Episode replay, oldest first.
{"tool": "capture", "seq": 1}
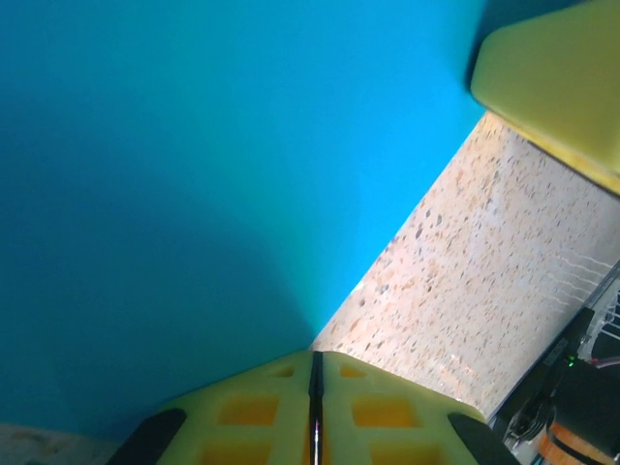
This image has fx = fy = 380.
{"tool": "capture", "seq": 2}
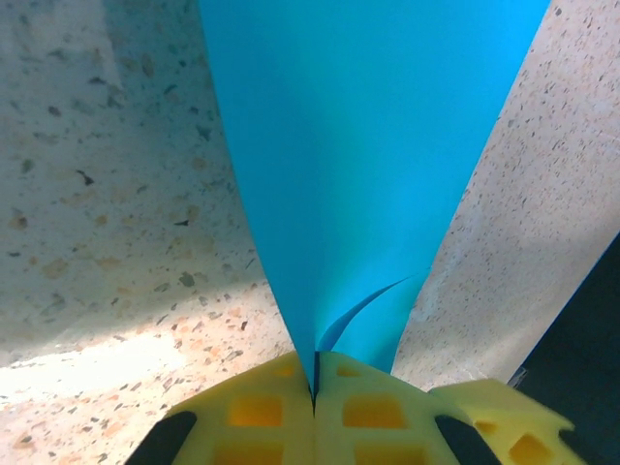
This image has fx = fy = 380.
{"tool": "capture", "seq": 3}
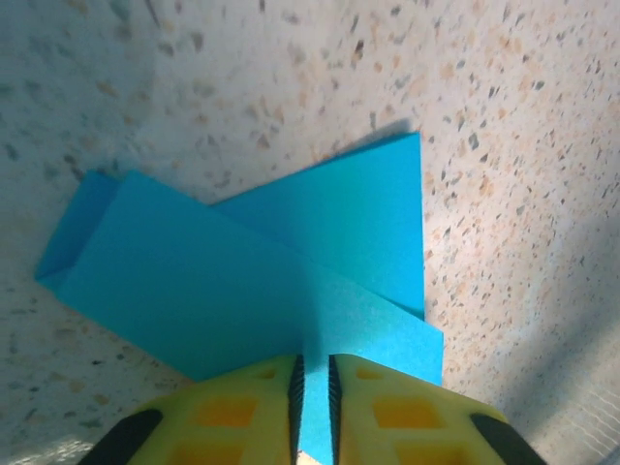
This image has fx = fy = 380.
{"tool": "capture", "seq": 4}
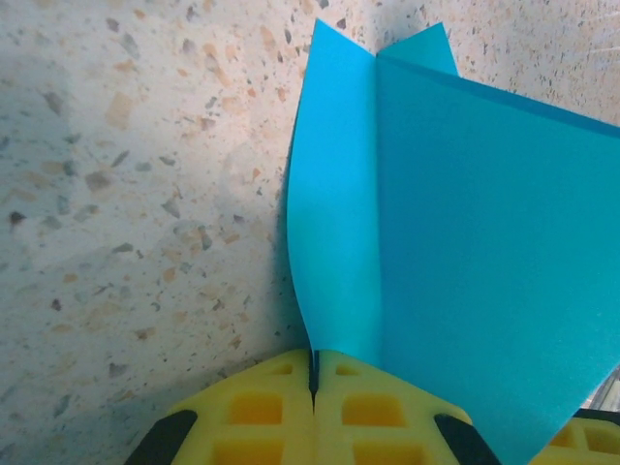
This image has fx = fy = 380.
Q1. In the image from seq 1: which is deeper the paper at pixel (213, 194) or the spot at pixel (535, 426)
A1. the spot at pixel (535, 426)

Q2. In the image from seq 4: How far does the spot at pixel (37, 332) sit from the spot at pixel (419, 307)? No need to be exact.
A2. About 80 mm, straight-line.

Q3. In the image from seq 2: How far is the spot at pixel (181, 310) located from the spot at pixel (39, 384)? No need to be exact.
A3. Around 32 mm.

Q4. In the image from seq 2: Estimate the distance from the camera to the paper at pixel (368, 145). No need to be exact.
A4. It's 102 mm away.

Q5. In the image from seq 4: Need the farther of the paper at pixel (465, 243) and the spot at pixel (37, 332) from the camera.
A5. I'd go with the paper at pixel (465, 243).

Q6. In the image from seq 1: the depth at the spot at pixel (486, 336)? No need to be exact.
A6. The depth is 190 mm.

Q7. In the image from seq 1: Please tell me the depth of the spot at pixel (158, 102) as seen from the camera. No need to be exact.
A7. Close to 48 mm.

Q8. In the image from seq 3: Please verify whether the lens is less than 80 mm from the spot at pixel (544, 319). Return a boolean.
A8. false

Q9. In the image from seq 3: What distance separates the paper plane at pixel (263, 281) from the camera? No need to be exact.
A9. Somewhere near 77 mm.

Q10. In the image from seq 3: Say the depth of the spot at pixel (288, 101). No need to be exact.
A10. It's 67 mm away.

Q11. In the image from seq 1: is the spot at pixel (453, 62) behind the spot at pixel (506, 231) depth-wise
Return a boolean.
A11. false

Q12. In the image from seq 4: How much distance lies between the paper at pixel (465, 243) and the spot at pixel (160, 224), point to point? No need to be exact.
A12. roughly 64 mm

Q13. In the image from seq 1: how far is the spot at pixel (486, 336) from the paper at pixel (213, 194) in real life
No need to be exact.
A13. approx 178 mm

